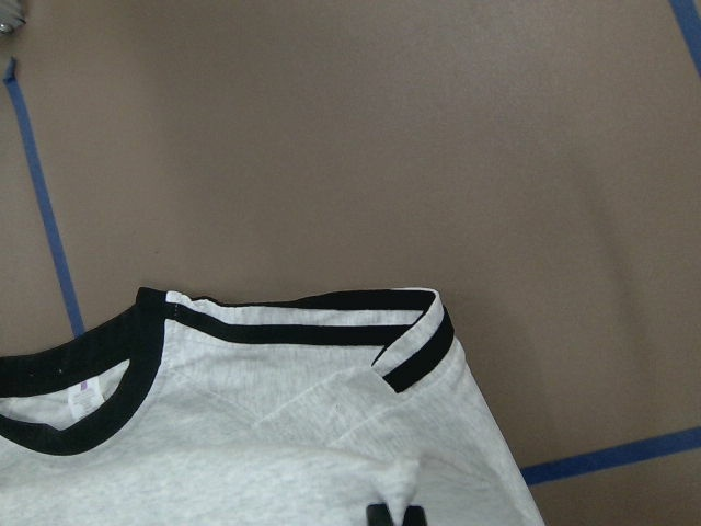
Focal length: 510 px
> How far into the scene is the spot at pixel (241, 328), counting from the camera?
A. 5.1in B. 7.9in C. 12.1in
C. 12.1in
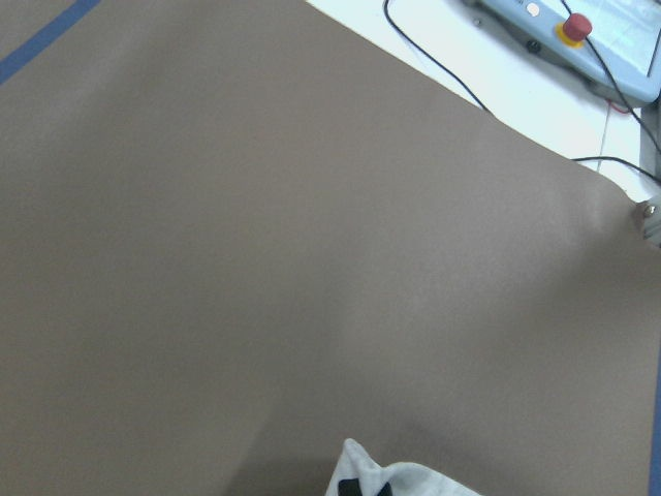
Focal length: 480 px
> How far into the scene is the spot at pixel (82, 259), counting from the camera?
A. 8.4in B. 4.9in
A. 8.4in
